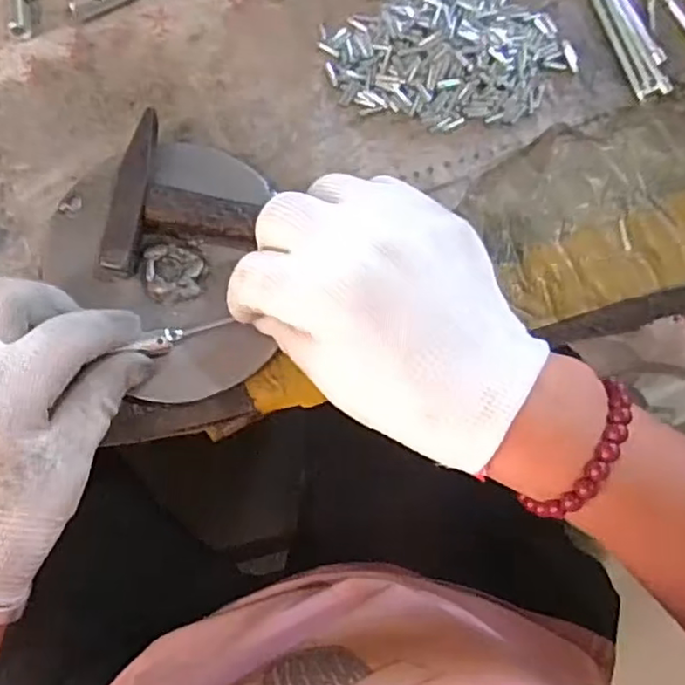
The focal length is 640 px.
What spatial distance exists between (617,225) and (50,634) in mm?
424

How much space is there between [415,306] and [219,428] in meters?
0.137

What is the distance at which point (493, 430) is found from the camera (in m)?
0.242

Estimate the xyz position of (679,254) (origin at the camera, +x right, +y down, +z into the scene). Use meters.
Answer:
(0.171, -0.042, 0.356)

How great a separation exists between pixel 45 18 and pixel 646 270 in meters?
0.335

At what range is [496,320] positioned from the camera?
0.847ft

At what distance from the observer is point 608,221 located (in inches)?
14.08

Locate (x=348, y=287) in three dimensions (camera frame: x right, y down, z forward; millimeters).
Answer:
(1, -19, 240)

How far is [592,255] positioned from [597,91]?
0.089 meters

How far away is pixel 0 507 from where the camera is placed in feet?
0.785

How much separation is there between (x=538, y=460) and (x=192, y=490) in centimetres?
73.8

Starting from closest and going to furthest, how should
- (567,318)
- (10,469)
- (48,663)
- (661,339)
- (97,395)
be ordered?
(10,469)
(97,395)
(567,318)
(48,663)
(661,339)

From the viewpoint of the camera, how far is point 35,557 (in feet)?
0.836

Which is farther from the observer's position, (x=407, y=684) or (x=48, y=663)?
(x=48, y=663)

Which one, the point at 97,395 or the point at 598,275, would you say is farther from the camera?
the point at 598,275

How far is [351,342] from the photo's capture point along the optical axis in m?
0.245

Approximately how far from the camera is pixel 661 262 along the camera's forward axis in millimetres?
355

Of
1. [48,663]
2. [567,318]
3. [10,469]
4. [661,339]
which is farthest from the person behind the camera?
[661,339]

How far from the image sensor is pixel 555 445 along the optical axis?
24.6cm

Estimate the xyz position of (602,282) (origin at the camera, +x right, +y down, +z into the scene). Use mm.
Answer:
(131, -28, 349)

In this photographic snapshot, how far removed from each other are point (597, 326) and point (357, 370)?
16.2 centimetres

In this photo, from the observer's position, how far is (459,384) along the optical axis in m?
0.239

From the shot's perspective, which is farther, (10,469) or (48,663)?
(48,663)
